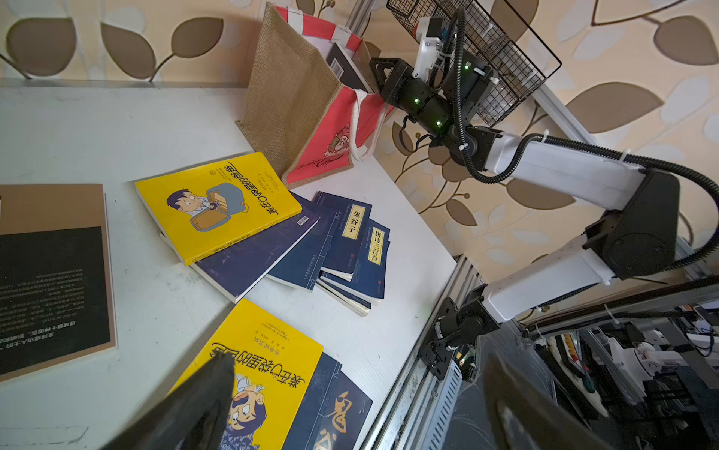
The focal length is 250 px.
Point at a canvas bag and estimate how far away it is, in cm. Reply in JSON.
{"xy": [305, 117], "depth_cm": 46.3}
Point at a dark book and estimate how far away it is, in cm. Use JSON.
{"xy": [296, 270], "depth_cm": 42.8}
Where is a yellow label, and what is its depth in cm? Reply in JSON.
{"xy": [353, 224], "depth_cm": 53.0}
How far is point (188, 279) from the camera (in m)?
0.36
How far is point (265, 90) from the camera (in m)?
0.49
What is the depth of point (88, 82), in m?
0.43
